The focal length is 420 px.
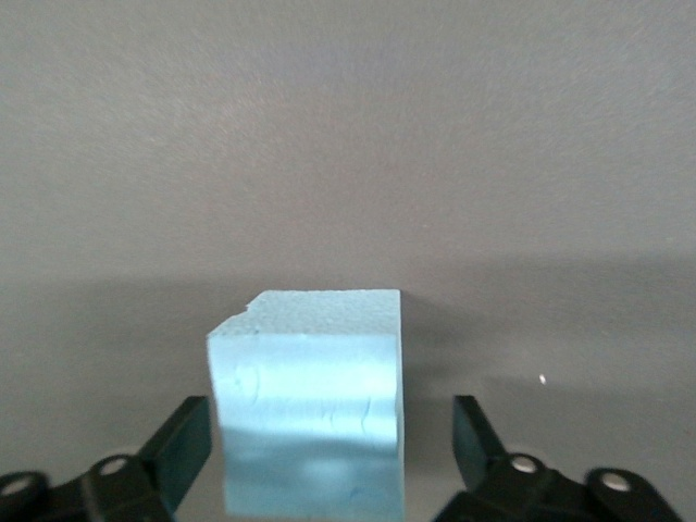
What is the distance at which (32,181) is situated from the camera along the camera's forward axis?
18.0cm

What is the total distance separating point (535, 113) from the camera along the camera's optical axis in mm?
159

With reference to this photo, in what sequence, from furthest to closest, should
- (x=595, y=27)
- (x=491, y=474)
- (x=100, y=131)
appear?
(x=100, y=131) > (x=595, y=27) > (x=491, y=474)

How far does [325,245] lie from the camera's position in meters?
0.17

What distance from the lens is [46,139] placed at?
176 millimetres

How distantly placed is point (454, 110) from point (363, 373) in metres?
0.11

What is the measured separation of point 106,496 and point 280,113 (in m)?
0.14

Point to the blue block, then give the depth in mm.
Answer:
(307,402), 115 mm

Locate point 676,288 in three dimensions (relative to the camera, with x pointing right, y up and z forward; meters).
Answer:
(0.129, -0.010, 0.165)

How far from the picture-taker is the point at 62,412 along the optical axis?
0.20 m

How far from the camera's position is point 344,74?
6.39 inches

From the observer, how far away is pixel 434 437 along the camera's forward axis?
183mm

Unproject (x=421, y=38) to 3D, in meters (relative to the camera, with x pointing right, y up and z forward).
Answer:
(0.027, 0.085, 0.158)

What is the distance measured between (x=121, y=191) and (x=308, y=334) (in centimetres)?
11.8

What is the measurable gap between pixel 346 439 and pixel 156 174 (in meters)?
0.13

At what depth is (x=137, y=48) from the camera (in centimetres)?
16.7

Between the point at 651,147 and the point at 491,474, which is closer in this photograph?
the point at 491,474
